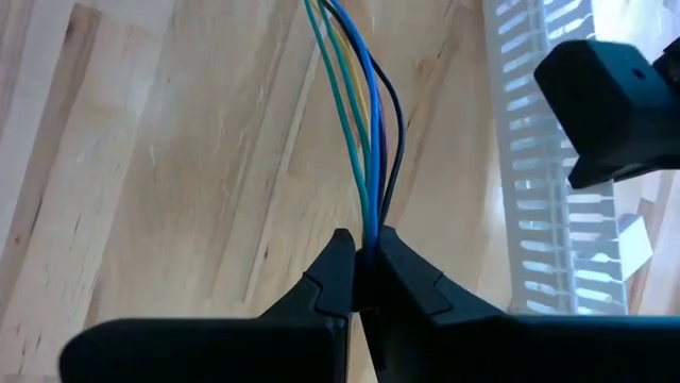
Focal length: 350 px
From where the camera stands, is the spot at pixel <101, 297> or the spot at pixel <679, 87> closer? the spot at pixel <679, 87>
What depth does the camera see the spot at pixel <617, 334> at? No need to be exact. 3 cm
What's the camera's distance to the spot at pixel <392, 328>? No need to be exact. 8 cm
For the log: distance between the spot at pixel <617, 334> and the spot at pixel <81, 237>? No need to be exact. 21 cm
